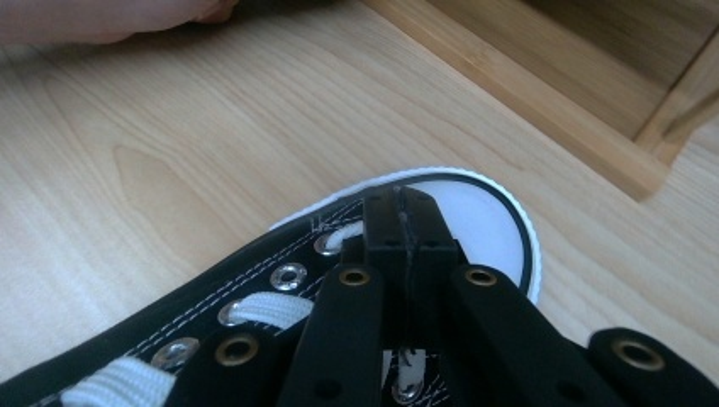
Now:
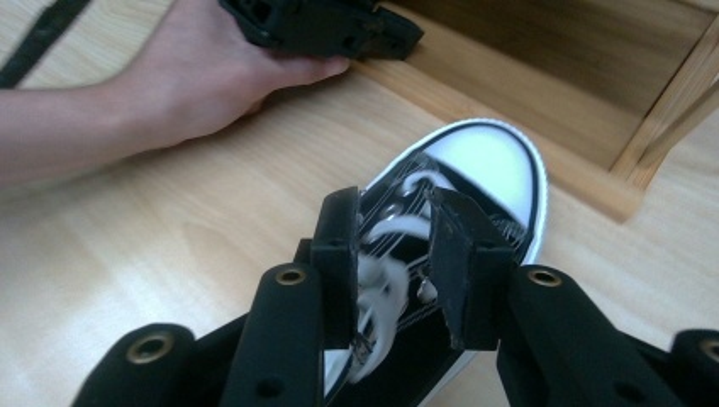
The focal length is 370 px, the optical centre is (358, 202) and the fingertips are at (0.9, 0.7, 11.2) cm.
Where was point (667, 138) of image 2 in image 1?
[696, 115]
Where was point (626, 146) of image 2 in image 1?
[651, 117]
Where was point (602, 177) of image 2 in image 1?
[626, 147]
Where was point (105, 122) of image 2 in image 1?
out of view
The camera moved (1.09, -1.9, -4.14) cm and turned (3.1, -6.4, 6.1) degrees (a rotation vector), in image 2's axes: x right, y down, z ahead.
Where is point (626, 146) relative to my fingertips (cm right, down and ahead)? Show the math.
Same point in image 1: (651, 117)
Lens distortion: small
Corrected for the turn = (651, 117) rotated by (-3.1, 6.4, -6.1) degrees = (709, 95)
Disparity in x = 709 - 626 = 83 px
Pixels from centre = 709 - 358 = 351 px
Depth = (focal length * move right - pixels from centre * move ahead) / disparity = (370 * 1.09 - 351 * (-4.14)) / 83 = (403.3 - (-1453.14)) / 83 = 1856.44 / 83 = 22.4 cm
Right of the camera ~ 16.4 cm
Down from the camera ~ -3.4 cm
From the fingertips = (right, down, depth) - fingertips = (16.4, -3.4, 22.4) - (0.9, 0.7, 11.2) = (15.5, -4.1, 11.2) cm
Would closing now pinch that exact spot? no
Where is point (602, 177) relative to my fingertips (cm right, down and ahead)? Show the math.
Same point in image 1: (626, 147)
Lens distortion: small
Corrected for the turn = (626, 147) rotated by (-3.1, 6.4, -6.1) degrees = (685, 130)
Disparity in x = 685 - 602 = 83 px
Pixels from centre = 685 - 358 = 327 px
Depth = (focal length * move right - pixels from centre * move ahead) / disparity = (370 * 1.09 - 327 * (-4.14)) / 83 = (403.3 - (-1353.78)) / 83 = 1757.08 / 83 = 21.2 cm
Right of the camera ~ 14.2 cm
Down from the camera ~ -1.5 cm
From the fingertips = (right, down, depth) - fingertips = (14.2, -1.5, 21.2) - (0.9, 0.7, 11.2) = (13.3, -2.2, 10.0) cm
Would closing now pinch that exact spot? no
